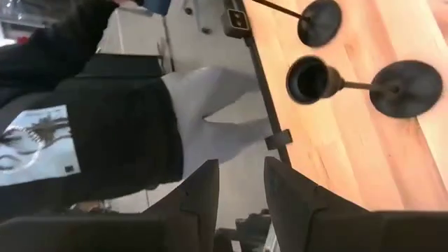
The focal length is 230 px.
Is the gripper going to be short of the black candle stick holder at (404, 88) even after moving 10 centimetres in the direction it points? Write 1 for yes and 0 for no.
1

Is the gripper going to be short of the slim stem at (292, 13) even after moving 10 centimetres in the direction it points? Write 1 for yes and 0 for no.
1

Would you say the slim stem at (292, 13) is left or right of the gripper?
right

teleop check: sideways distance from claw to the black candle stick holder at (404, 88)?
right: 8.1 inches

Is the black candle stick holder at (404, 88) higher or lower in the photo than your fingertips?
higher

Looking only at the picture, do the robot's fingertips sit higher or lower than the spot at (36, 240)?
higher

